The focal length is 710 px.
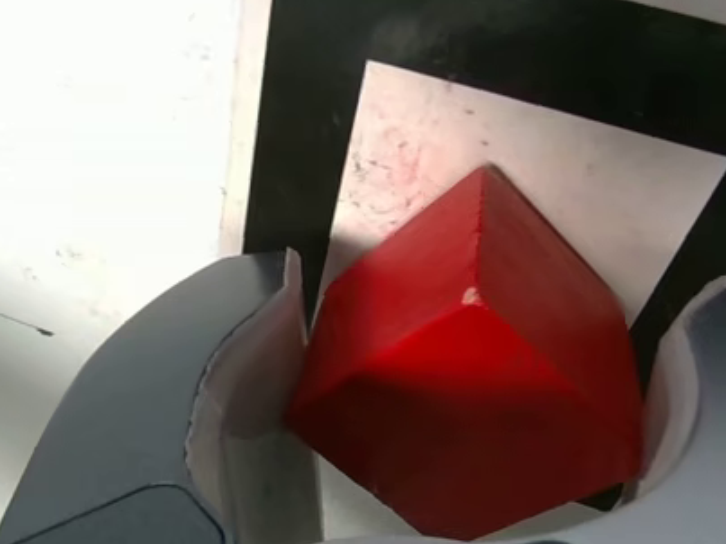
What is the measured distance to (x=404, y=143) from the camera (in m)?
0.130

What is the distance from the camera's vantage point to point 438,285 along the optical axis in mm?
103

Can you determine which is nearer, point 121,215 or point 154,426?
point 154,426

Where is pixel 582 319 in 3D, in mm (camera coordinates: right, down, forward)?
(35, 8, 115)

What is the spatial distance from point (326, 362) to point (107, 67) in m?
0.073

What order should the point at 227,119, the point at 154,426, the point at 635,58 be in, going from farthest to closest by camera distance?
the point at 227,119, the point at 635,58, the point at 154,426

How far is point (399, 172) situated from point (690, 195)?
4.9cm

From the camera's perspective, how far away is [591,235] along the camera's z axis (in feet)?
0.429

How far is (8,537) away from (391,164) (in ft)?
0.295

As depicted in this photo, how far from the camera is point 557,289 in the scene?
4.51 inches

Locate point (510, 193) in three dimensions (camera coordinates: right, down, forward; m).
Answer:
(0.025, -0.013, 0.125)

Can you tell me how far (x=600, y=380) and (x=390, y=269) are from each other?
3.8 centimetres

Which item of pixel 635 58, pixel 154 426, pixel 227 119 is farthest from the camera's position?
pixel 227 119

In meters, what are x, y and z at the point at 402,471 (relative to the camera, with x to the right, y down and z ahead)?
(0.006, 0.032, 0.113)

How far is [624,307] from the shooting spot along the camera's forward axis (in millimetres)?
137

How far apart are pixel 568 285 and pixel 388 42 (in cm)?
5.0

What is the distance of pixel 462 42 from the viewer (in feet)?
0.387

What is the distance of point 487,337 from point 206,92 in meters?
0.073

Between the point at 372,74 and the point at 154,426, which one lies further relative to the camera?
the point at 372,74

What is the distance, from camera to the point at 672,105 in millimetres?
116

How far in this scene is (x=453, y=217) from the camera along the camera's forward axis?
117mm

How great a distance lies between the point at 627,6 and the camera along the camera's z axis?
110mm

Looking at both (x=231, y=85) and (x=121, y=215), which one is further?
(x=121, y=215)
